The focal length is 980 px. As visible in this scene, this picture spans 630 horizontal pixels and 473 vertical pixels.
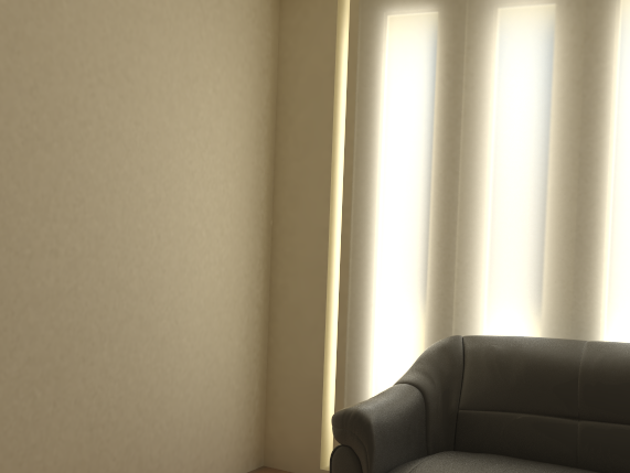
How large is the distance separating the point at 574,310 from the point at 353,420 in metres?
1.24

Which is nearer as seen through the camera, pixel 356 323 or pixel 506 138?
pixel 506 138

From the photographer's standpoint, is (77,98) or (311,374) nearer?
(77,98)

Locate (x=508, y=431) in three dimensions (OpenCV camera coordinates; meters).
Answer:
(0.80, 0.82, 4.19)

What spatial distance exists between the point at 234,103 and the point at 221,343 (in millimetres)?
1214

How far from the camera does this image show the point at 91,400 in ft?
13.4

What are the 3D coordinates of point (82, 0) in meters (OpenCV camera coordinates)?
(-0.94, -0.96, 3.90)

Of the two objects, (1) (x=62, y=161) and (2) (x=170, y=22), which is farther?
(2) (x=170, y=22)

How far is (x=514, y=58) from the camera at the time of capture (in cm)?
460

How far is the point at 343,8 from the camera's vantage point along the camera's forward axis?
5.12 metres

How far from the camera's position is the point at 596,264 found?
4448mm

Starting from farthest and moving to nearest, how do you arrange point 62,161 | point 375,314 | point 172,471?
point 375,314, point 172,471, point 62,161

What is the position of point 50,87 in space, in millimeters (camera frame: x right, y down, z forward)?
(-1039, -586, 3766)

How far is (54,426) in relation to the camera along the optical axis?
390 centimetres

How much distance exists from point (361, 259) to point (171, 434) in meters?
1.29

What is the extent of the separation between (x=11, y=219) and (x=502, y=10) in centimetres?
245

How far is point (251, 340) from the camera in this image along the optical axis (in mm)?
5159

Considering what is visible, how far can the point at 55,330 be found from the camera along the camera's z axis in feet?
12.7

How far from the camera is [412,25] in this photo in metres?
4.84

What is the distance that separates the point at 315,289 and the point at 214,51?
1347 millimetres

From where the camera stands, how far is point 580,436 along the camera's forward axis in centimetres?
405

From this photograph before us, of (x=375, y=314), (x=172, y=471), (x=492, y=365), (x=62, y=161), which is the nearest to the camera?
(x=62, y=161)

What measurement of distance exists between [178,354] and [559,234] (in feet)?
6.02
